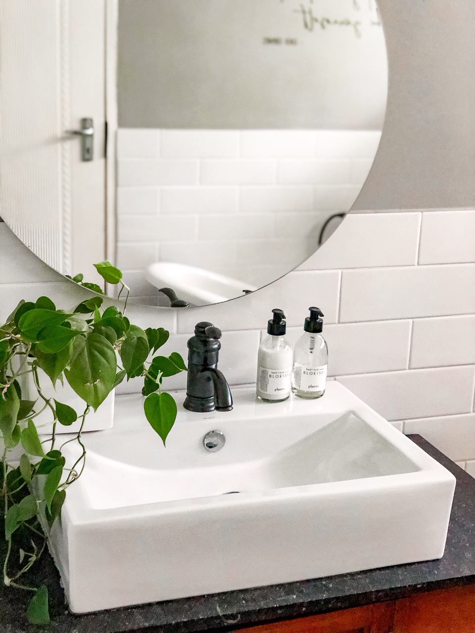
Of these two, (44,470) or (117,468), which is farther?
(117,468)

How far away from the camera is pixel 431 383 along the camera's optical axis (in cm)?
138

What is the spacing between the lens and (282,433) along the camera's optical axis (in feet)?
3.79

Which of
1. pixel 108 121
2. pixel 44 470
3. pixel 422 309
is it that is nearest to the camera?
pixel 44 470

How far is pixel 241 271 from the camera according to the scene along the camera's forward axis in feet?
3.88

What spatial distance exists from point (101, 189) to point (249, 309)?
351 mm

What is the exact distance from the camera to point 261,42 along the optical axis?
110cm

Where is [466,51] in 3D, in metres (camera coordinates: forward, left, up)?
(1.24, -0.43, 0.50)

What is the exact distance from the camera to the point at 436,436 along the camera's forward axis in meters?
1.41

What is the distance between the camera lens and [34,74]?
0.99 m

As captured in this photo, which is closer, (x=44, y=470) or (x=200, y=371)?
(x=44, y=470)

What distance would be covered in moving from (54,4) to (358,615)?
3.20ft

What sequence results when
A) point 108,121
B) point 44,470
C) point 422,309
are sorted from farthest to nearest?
point 422,309, point 108,121, point 44,470

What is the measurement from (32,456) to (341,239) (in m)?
0.67

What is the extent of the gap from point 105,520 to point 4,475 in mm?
219

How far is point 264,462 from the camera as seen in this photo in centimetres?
116

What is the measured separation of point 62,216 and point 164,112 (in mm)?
235

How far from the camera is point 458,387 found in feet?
4.61

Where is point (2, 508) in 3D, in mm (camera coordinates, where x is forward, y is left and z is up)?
(1006, 359, -293)

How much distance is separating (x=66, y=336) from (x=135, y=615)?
0.35 meters

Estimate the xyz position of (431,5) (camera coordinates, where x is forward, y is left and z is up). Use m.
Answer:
(1.19, -0.35, 0.57)

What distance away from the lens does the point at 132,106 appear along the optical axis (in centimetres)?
104

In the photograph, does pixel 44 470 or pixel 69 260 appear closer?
pixel 44 470
